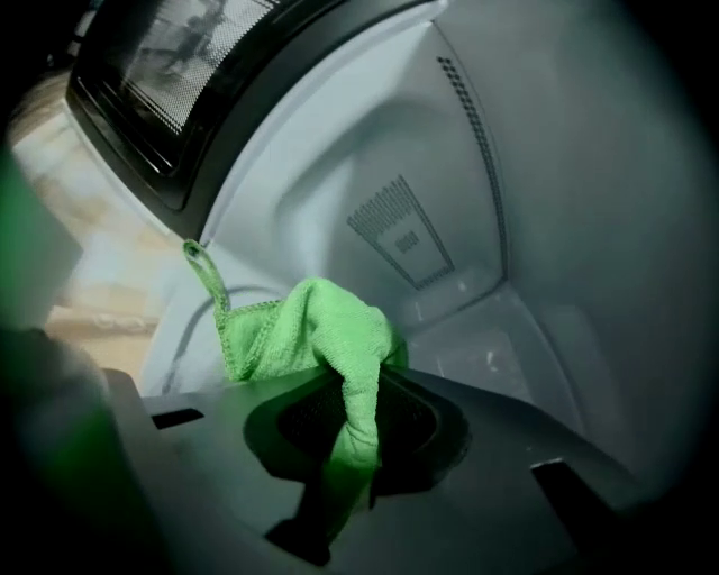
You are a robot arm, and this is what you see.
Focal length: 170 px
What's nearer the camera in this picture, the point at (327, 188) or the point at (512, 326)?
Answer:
the point at (327, 188)
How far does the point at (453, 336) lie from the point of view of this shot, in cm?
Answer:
21.0 cm
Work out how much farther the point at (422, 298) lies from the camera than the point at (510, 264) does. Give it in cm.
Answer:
6.7 cm
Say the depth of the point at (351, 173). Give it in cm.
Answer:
9.7 cm
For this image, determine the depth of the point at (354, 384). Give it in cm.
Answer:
8.2 cm
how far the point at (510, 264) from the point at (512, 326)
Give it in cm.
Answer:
7.8 cm
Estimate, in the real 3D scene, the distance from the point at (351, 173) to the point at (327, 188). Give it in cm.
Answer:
1.8 cm
